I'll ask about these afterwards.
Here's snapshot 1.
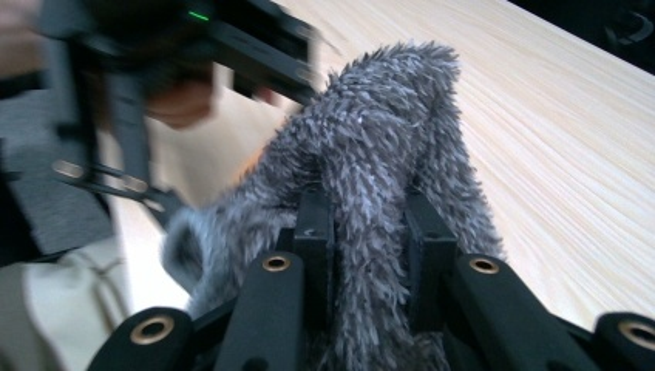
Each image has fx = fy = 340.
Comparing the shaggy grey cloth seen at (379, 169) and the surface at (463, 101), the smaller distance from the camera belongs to the shaggy grey cloth seen at (379, 169).
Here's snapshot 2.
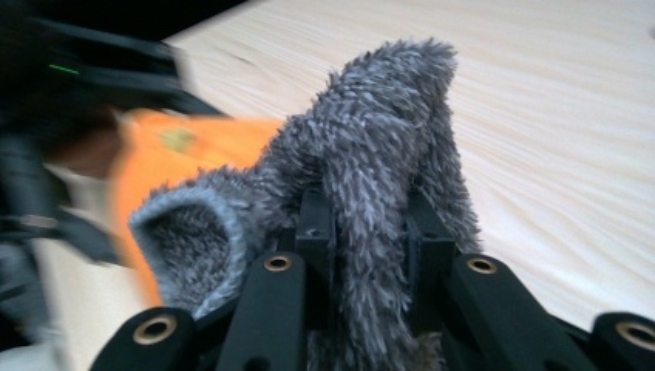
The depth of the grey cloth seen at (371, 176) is 8.4 centimeters.
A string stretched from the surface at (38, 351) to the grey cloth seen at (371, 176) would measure 36.2 centimeters.
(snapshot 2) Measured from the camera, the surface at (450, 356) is 6.6 centimeters away.
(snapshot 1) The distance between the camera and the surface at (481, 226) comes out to 9.6 centimeters.
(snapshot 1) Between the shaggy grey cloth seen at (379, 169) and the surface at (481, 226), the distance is 3.7 centimeters.
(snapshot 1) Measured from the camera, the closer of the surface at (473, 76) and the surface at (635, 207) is the surface at (635, 207).
